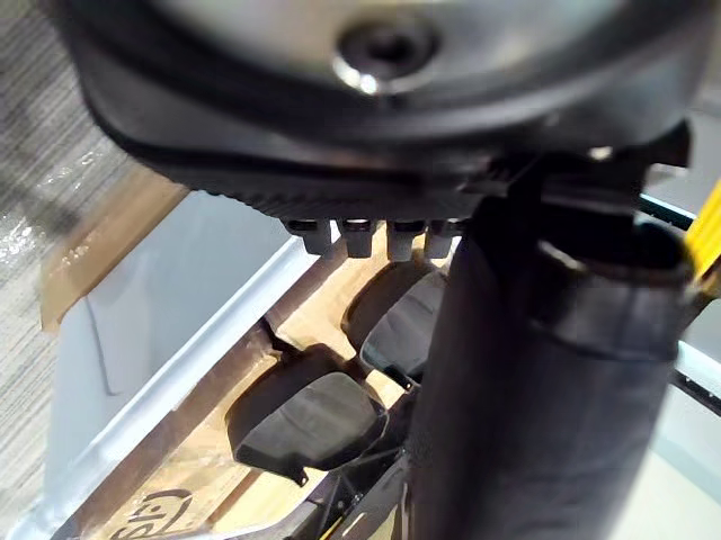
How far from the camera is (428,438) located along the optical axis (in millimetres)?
67

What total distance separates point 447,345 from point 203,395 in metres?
0.384

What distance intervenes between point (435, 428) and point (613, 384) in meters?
0.031

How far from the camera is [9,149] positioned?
0.531 m

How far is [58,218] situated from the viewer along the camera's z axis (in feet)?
2.070

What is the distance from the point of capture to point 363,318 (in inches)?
14.92

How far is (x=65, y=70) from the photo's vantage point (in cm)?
52.2

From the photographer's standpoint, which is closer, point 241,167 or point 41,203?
point 241,167

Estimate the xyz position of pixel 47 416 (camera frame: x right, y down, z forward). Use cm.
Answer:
(-82.4, 31.9, 83.4)

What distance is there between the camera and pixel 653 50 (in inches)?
1.50

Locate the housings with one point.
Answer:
[310, 412]

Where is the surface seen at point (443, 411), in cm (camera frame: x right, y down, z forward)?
(1.2, 2.2, 6.2)

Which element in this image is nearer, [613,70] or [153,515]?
[613,70]

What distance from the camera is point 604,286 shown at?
43 mm

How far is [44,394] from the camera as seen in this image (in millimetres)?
796

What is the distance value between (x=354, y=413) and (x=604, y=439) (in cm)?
45.7

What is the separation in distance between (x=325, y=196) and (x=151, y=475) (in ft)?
1.443
